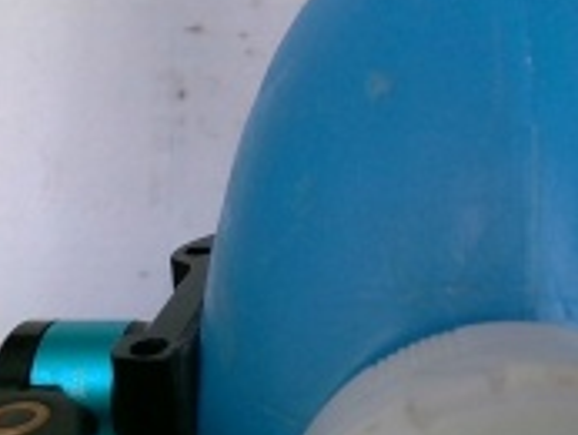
What is the depth value of the point at (178, 215), in cm?
Answer: 38 cm.
Find the depth of the bottle at (479, 202). (Unit: cm)
Answer: 8 cm.
How far does the camera sit from the point at (405, 8), in cm?
Answer: 9 cm.
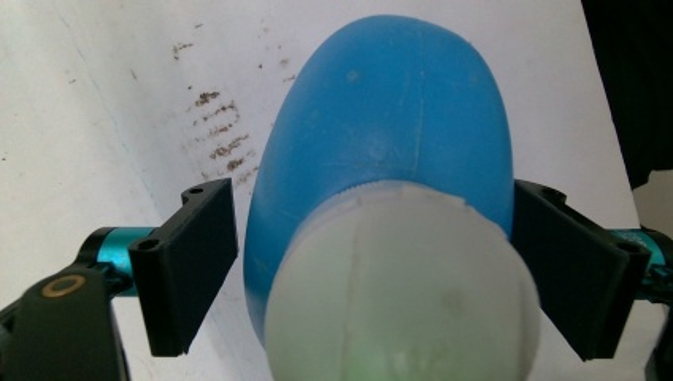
What is the depth value of the point at (208, 346), in cm?
Answer: 24 cm.
Find the depth of the point at (569, 215). (Unit: cm)
Answer: 8 cm.
How far does the camera sit from the point at (83, 148), in cm?
Answer: 22 cm.
